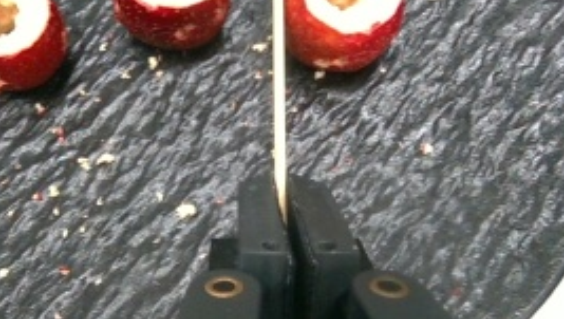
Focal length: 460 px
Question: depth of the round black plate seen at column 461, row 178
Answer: About 0.118 metres.

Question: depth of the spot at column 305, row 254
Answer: About 0.078 metres.

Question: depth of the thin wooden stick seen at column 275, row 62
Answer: About 0.127 metres.

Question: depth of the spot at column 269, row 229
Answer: About 0.084 metres.

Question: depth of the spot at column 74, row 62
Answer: About 0.123 metres.

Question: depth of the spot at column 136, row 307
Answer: About 0.101 metres.

